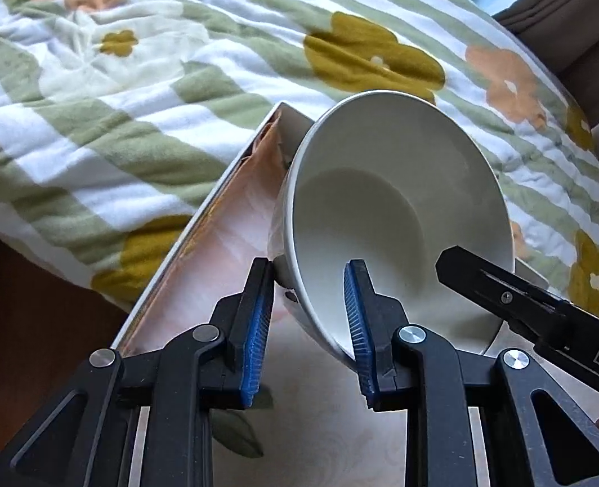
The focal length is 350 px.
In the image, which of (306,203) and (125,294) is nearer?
(306,203)

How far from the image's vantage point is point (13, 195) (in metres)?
0.330

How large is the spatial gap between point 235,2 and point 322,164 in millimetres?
527

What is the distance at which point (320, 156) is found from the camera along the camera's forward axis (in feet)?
0.453

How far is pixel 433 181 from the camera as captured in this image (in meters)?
0.158

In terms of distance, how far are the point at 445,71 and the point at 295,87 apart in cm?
35.4

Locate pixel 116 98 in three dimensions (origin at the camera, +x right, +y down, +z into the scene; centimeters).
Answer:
(-24.3, -17.8, 37.9)

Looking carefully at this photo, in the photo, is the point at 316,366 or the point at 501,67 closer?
the point at 316,366

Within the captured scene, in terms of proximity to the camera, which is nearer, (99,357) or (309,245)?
(99,357)

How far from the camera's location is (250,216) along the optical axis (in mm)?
202

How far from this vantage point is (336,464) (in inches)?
7.09

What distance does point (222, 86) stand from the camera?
1.414 feet

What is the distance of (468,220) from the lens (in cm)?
15.4

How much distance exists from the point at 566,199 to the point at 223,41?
82.1cm

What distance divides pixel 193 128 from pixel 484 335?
0.388m

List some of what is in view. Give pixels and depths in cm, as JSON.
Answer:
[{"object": "tilted white ceramic bowl", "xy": [394, 219], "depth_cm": 16.8}, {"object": "duvet", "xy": [175, 61], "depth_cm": 42.5}]

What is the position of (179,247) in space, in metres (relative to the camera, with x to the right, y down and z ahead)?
(-0.054, 0.003, 0.151)

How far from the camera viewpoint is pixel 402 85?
54.8 centimetres
